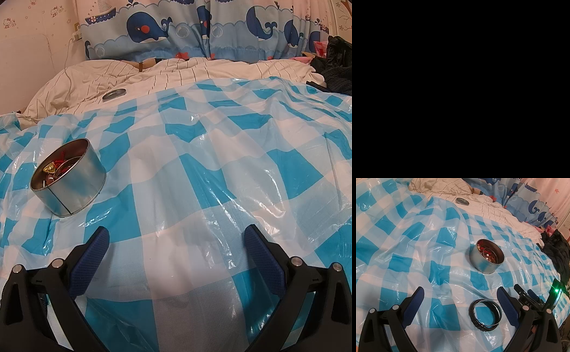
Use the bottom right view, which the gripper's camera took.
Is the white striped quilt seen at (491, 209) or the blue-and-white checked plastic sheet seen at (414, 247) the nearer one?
blue-and-white checked plastic sheet

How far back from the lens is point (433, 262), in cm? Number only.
22.1

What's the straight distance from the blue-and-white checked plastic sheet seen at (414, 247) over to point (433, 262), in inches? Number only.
2.6

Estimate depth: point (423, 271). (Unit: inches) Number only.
8.1

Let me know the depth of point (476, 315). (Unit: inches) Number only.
7.2

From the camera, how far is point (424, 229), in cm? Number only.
23.8

